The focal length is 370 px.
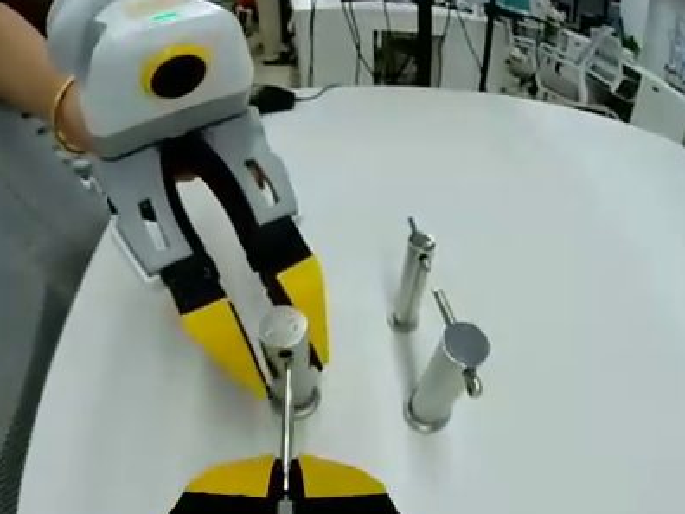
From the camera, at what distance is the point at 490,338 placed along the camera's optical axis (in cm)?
20.7

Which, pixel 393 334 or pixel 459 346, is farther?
pixel 393 334

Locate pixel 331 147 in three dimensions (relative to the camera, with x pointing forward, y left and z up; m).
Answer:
(0.367, 0.009, 0.112)

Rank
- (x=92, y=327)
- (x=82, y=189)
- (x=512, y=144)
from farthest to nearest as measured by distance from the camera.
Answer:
(x=512, y=144) → (x=82, y=189) → (x=92, y=327)

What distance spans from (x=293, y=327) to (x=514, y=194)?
0.278m

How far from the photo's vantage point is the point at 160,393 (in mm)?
171

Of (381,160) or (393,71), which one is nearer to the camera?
(381,160)

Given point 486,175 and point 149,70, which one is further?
point 486,175

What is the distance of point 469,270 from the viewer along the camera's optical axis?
0.247 m

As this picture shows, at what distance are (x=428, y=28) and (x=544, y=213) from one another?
2.060 feet

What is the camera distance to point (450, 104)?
482mm

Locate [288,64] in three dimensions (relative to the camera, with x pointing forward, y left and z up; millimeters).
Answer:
(3335, 468, 1958)

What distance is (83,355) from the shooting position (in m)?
0.182

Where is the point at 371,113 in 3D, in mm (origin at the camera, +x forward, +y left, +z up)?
(442, -41, 182)

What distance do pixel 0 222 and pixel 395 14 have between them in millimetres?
2055

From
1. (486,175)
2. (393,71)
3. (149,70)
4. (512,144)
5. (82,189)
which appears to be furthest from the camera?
(393,71)

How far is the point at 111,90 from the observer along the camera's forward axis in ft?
0.345

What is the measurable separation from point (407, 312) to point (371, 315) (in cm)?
2.6

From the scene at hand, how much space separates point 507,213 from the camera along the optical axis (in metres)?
0.298

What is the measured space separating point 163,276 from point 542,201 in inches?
13.00

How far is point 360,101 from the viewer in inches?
18.68

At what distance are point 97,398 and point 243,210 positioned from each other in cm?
13.7

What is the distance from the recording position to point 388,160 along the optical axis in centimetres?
35.2
